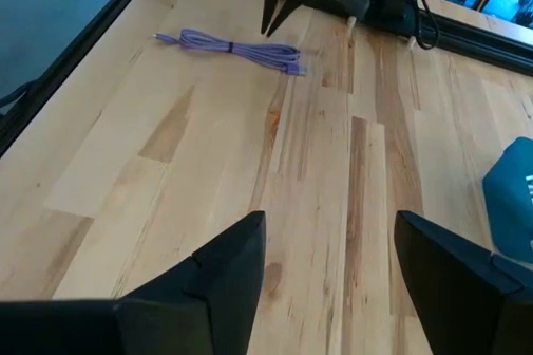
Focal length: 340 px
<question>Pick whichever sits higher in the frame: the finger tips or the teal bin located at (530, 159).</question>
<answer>The teal bin located at (530, 159)</answer>
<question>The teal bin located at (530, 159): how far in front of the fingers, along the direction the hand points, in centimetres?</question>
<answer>25.6 centimetres</answer>
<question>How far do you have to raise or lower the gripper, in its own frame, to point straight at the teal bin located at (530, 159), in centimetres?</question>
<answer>Down by 6.9 centimetres</answer>
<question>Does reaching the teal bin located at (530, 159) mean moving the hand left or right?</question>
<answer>Right</answer>
